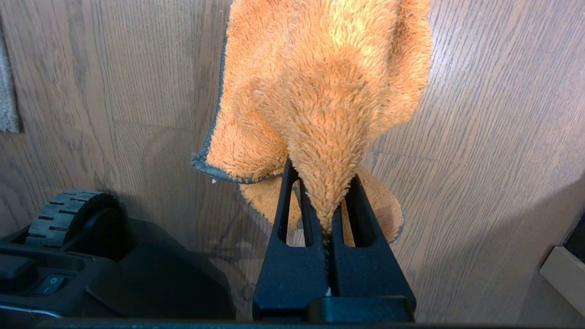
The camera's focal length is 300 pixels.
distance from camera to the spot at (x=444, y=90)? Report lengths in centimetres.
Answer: 41.5 centimetres.
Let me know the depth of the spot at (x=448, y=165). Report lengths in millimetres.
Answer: 451 millimetres.
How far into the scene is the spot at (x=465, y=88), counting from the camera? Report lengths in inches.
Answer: 16.1 inches.
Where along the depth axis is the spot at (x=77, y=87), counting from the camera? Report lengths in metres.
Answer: 0.439 metres.
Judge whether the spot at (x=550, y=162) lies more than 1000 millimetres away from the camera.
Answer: No.
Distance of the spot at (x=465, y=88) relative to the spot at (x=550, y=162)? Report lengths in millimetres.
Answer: 181 millimetres.
